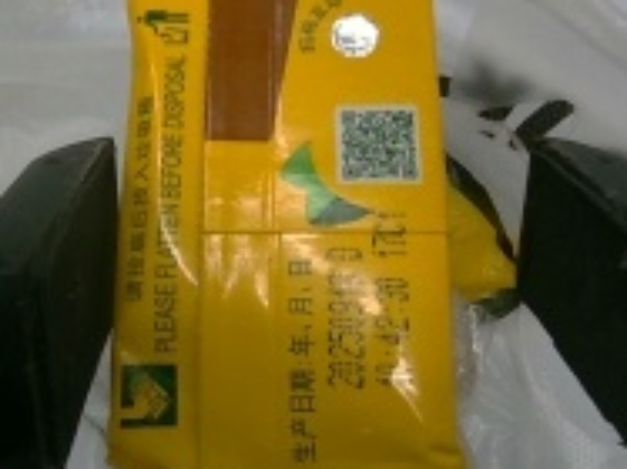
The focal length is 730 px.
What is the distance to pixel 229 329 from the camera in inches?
3.27

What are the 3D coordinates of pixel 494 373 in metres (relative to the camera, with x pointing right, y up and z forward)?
(0.044, -0.034, 0.186)

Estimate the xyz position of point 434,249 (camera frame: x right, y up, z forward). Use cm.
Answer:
(1.4, -0.2, 8.4)

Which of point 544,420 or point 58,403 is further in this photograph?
point 544,420

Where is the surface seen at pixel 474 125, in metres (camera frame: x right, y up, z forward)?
(0.040, 0.027, 0.180)

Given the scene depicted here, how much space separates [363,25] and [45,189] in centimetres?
4.3

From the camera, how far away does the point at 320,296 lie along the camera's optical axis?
8.3 cm

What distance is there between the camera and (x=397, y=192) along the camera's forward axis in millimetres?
85

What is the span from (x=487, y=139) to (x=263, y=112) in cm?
10.5

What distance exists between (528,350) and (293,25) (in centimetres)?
12.4

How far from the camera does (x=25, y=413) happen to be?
72 millimetres

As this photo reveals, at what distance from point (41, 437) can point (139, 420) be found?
0.013m

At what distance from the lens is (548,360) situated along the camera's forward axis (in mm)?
185

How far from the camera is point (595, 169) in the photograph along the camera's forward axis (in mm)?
92

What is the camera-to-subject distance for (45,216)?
77mm

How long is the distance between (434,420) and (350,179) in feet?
0.092

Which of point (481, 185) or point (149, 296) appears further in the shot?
point (481, 185)

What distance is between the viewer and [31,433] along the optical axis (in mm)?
73

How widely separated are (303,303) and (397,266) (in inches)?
0.45

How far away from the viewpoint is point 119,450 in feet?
0.276

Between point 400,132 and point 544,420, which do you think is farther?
point 544,420
